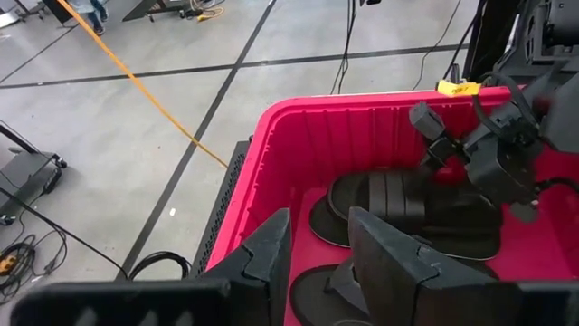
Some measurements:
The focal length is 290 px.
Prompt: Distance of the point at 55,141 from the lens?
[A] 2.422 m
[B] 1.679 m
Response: A

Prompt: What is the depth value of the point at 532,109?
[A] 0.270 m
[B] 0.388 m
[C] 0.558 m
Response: A

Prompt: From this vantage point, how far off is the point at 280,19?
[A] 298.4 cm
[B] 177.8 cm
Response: A

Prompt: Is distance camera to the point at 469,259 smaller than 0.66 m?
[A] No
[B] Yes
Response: B

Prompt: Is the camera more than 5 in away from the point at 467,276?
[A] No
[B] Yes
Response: A

